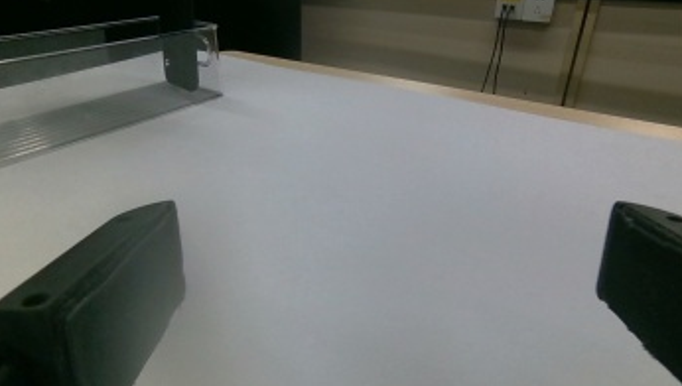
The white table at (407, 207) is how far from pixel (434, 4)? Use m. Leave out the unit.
1.454
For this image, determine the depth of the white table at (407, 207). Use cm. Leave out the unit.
26.9
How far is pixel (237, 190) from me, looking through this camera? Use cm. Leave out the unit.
29.3
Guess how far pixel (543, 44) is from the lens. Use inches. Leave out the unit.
54.5
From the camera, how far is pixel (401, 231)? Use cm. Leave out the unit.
24.8
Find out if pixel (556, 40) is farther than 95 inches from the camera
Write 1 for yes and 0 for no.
0
